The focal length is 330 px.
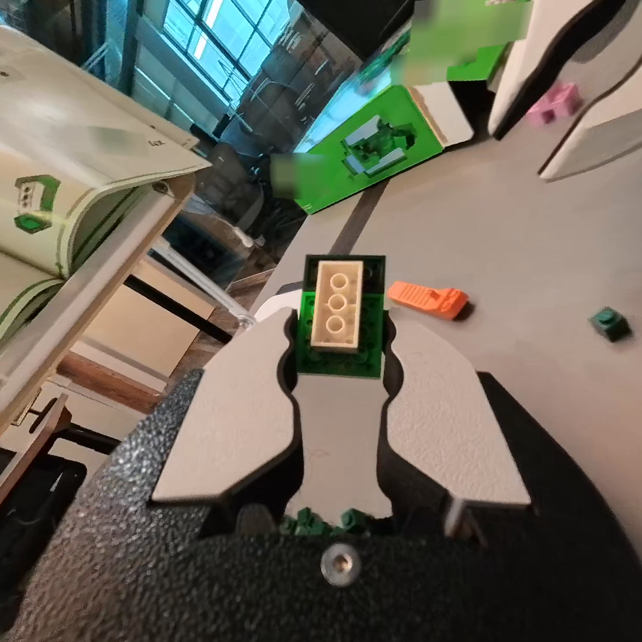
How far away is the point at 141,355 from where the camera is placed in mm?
3420

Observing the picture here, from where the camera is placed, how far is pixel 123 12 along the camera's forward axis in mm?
4358

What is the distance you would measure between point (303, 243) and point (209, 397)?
0.42 meters

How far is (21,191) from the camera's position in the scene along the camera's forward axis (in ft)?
0.73

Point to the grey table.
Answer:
(497,367)

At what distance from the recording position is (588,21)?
107 millimetres

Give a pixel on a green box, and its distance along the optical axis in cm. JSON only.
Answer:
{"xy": [370, 150], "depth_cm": 36.1}

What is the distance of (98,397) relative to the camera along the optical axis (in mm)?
2044

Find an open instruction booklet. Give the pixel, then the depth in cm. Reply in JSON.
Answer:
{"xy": [29, 154], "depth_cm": 23.5}

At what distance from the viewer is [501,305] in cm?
17.2

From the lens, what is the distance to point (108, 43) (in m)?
4.59

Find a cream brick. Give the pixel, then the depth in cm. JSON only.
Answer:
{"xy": [338, 307], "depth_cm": 12.1}

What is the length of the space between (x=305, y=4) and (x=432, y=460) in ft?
4.86

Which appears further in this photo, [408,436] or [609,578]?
[408,436]

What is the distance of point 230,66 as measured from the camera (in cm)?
497.6

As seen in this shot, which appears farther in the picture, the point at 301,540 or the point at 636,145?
the point at 636,145

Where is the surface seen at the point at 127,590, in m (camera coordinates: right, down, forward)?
(-0.027, 0.038, 0.046)

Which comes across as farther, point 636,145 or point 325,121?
point 325,121

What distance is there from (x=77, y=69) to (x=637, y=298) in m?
0.46

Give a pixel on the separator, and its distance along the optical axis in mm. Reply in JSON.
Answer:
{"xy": [427, 301], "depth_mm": 205}

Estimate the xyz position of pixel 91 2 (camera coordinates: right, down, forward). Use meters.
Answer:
(-2.575, -3.584, 4.061)

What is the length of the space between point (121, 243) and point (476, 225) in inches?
10.36
